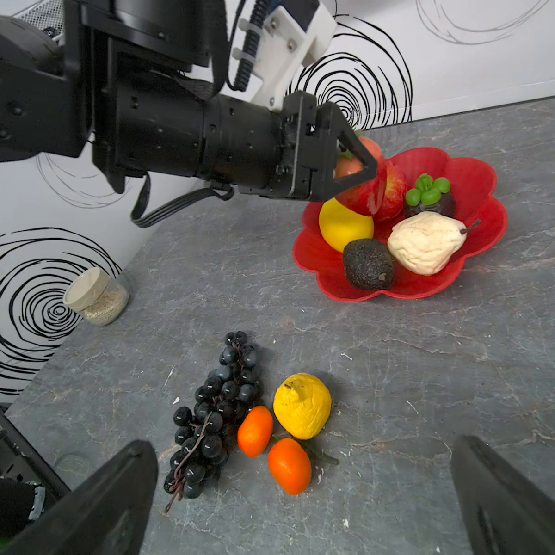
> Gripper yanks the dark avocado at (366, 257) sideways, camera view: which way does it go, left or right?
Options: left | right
left
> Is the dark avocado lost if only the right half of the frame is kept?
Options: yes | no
no
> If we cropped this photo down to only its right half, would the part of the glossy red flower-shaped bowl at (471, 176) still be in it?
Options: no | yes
yes
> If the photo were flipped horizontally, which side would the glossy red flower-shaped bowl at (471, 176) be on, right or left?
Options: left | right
left
